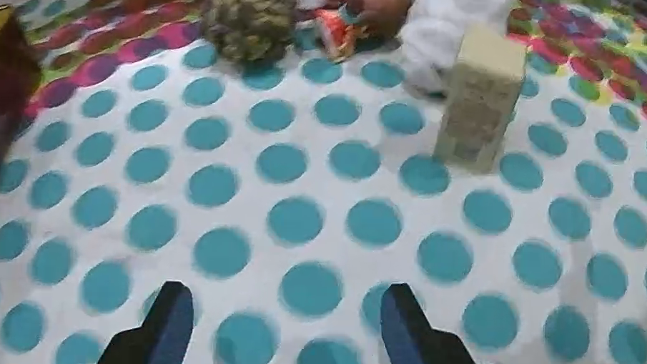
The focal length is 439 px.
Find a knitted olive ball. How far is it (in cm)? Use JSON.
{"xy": [251, 22], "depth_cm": 22.2}
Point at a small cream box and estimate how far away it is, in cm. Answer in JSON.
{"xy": [480, 97], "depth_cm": 16.1}
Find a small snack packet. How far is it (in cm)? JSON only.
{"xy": [342, 30], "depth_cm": 23.9}
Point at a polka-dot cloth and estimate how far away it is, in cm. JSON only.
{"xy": [293, 223], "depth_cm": 18.6}
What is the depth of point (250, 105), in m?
0.233
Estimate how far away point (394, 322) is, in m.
0.103
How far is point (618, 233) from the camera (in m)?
0.166
